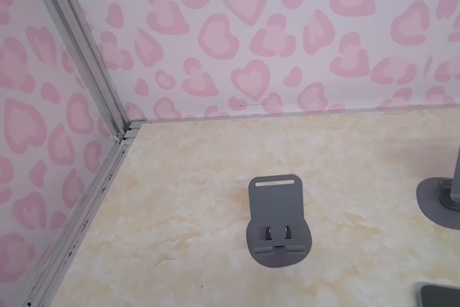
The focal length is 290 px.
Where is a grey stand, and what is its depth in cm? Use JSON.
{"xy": [278, 235], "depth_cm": 32.4}
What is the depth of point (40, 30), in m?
0.45
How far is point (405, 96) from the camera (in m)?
0.54
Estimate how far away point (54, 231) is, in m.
0.47
